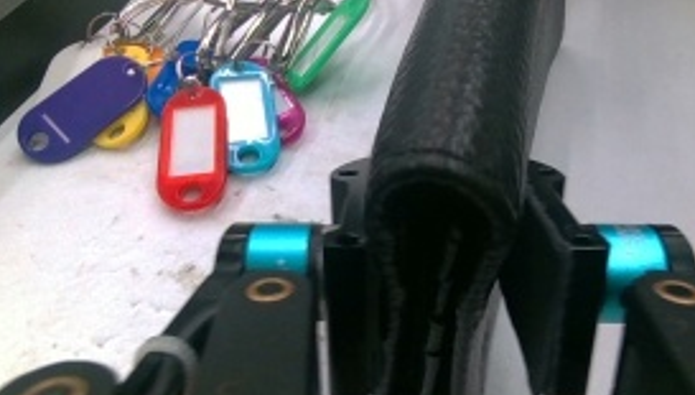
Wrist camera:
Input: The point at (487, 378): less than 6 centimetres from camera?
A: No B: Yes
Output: A
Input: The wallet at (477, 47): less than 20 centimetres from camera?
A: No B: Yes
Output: B
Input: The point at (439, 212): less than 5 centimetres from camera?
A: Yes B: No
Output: B
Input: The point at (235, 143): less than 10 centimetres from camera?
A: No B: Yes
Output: A
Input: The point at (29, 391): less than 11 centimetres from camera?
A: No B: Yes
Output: B
